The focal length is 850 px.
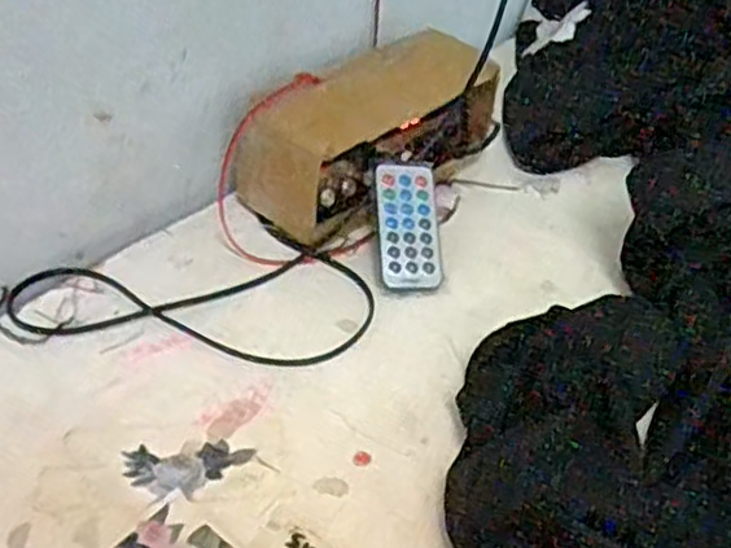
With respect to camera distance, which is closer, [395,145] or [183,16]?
[183,16]

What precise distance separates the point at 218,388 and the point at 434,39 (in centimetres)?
29.5

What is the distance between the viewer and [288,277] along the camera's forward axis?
1.737 feet

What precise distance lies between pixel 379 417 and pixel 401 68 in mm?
249

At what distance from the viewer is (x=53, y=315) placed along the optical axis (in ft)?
1.581

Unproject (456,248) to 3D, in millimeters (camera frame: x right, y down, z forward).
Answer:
(61, -17, 565)

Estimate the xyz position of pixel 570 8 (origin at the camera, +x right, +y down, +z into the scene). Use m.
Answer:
(0.178, -0.229, 0.732)

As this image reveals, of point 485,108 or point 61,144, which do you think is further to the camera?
point 485,108

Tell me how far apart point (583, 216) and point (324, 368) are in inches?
9.21

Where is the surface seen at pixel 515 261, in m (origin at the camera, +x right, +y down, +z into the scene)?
(0.100, -0.009, 0.563)

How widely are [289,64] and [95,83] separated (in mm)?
145

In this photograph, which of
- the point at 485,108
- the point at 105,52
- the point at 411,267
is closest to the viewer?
the point at 105,52

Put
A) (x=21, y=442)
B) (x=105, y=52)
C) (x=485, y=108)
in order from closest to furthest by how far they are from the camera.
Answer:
(x=21, y=442) → (x=105, y=52) → (x=485, y=108)

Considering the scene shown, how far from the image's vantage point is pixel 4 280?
1.605ft

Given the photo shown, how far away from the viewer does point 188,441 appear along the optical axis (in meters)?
0.441

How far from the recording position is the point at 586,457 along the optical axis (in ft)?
1.475

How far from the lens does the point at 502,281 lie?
54.7cm

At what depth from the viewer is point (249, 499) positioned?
419mm

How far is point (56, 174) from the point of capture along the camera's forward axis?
0.484m

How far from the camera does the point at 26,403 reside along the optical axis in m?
0.445

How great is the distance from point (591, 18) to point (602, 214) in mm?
211

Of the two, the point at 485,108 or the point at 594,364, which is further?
the point at 485,108

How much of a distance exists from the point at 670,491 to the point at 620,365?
0.074 m
